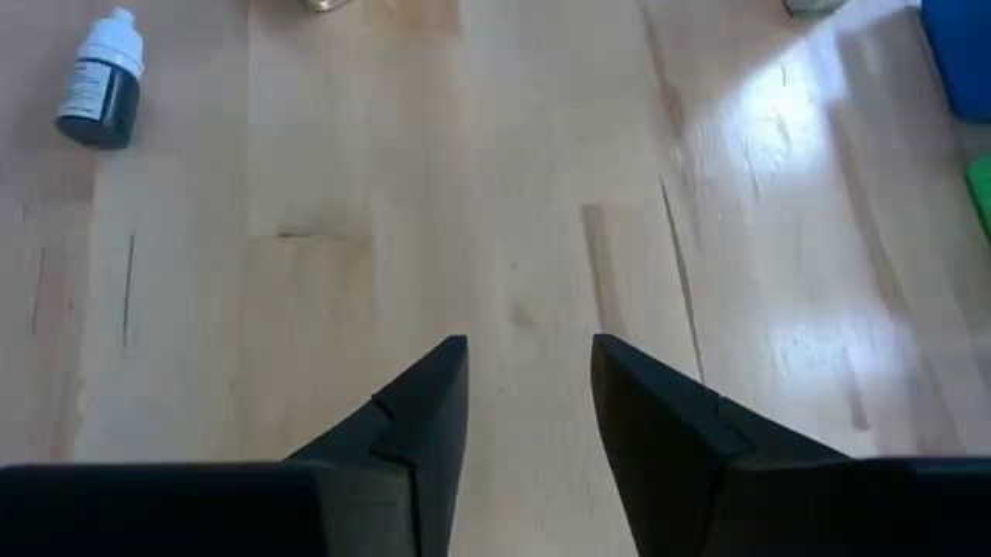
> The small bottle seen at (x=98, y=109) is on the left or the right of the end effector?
Left.
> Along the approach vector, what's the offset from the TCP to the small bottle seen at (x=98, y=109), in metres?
0.067 m.
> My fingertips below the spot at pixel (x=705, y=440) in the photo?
No.
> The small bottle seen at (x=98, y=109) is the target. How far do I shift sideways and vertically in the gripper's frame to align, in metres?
0.133 m to the left, then 0.050 m up.
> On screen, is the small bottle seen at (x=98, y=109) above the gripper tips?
Yes.
